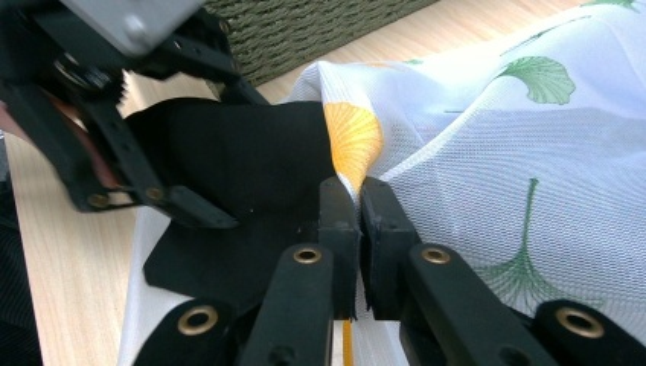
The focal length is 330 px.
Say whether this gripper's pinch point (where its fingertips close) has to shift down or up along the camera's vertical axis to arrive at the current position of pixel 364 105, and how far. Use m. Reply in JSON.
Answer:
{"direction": "up", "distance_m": 0.044}

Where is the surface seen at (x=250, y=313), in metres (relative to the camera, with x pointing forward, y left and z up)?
(0.067, 0.014, -0.026)

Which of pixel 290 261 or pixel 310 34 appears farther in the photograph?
pixel 310 34

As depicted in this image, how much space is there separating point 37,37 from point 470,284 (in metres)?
0.164

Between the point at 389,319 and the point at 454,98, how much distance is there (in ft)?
0.608

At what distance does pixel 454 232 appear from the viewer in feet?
0.545

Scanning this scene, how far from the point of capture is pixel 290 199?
18.7cm

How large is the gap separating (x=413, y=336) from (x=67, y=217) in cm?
27.1

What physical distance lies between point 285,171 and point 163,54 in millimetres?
83

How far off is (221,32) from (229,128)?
0.189 ft

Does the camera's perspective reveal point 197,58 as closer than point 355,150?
No

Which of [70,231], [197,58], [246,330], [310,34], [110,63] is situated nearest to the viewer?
[246,330]

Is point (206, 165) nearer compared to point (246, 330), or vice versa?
point (246, 330)

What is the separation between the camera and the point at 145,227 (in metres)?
0.227

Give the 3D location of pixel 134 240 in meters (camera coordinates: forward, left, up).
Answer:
(0.227, 0.129, -0.040)

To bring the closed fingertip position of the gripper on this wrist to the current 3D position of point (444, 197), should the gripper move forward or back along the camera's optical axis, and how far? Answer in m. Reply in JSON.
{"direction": "forward", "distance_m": 0.056}

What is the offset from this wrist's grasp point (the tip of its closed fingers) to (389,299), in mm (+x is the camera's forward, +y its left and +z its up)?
(-31, -8, -22)

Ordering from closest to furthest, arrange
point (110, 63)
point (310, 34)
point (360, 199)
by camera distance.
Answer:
point (360, 199) → point (110, 63) → point (310, 34)

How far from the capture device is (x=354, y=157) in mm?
137

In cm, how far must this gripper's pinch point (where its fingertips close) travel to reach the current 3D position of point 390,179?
5.9

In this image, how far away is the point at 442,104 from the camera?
0.221 m

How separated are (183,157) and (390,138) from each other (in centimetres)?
11.7

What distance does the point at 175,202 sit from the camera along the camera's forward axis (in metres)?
0.166

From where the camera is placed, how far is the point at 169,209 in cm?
16.7

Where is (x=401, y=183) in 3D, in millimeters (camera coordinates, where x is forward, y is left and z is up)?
(166, -39, -1)

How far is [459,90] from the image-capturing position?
230mm

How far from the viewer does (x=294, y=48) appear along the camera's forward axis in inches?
11.30
